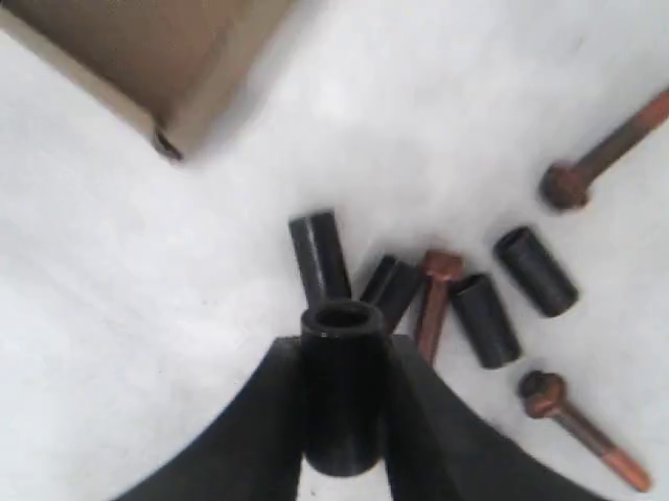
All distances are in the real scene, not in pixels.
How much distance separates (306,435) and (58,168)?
7.10 inches

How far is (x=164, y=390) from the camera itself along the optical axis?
8.86 inches

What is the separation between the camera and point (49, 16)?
0.735 ft

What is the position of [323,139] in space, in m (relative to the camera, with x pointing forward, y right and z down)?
(0.255, -0.006, -0.044)

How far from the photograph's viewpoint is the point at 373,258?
25.0cm

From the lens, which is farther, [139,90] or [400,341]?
[139,90]

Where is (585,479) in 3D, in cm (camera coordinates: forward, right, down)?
(25.6, 12.3, 12.4)

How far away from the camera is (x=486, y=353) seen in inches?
9.22

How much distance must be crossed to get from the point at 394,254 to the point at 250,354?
0.08 m

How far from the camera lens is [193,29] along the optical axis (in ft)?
0.77

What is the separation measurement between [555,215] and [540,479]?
0.775 ft

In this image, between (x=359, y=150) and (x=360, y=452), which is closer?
(x=360, y=452)

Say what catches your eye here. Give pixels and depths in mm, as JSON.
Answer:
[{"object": "black cylindrical sleeve", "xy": [340, 439], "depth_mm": 104}]

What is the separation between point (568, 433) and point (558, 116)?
0.545 feet

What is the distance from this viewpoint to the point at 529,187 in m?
0.28

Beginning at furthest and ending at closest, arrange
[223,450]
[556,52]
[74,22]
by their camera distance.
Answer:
[556,52] > [74,22] > [223,450]

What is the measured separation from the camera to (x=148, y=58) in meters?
0.23

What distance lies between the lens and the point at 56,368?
218mm
